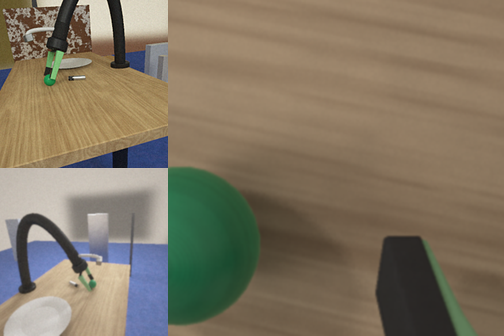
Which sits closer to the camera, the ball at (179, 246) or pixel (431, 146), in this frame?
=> ball at (179, 246)
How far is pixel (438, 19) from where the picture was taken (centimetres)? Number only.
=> 15.3
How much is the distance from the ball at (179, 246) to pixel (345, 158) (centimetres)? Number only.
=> 5.9
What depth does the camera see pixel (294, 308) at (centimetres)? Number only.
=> 16.4
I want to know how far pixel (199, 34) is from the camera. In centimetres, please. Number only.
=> 15.4
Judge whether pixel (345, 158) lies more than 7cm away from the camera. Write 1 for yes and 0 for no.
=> 1
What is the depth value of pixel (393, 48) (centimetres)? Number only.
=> 15.4
